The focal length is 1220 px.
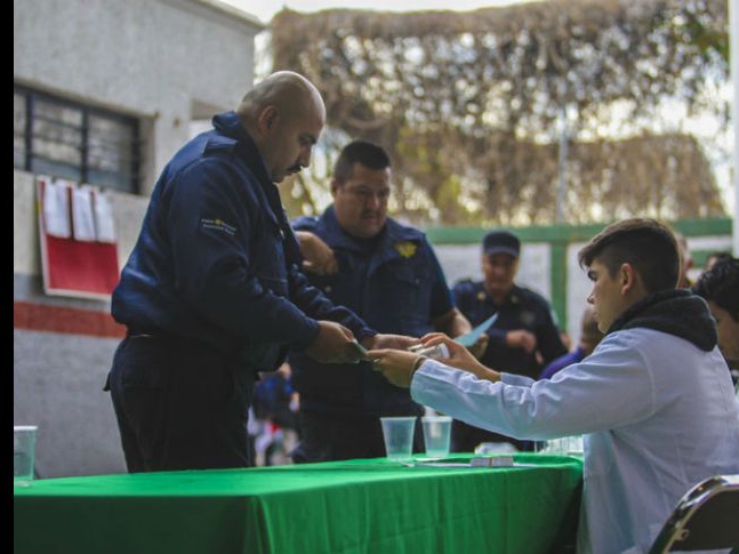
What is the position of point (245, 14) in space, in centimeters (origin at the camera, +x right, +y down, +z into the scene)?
(-122, -258, 1194)

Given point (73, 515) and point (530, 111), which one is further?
point (530, 111)

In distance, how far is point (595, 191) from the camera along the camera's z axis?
46.4 ft

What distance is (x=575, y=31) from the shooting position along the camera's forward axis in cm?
1446

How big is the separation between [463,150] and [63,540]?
1281 centimetres

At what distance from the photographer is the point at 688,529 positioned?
2.54m

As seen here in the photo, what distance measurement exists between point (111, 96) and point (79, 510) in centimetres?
877

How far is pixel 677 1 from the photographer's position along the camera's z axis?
46.4 ft

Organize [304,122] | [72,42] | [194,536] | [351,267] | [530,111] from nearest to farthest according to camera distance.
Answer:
[194,536], [304,122], [351,267], [72,42], [530,111]

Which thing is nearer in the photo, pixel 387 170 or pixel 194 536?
pixel 194 536

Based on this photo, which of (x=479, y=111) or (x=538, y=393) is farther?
(x=479, y=111)

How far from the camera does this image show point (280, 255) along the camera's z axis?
3851 millimetres

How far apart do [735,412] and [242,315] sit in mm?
1378

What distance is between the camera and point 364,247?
5356mm

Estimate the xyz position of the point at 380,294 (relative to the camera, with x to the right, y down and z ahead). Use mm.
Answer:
(50, 74, 5273)

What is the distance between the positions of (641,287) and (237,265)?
1.13 m

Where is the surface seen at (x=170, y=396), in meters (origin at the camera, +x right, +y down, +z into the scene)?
(-0.57, 0.34, 3.48)

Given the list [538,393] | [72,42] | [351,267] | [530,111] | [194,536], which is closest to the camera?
[194,536]

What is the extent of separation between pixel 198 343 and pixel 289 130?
2.66ft

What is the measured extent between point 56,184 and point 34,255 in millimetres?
633

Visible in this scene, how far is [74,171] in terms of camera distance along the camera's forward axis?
1025cm

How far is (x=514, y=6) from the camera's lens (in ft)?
47.3

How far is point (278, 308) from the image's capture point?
11.5 ft
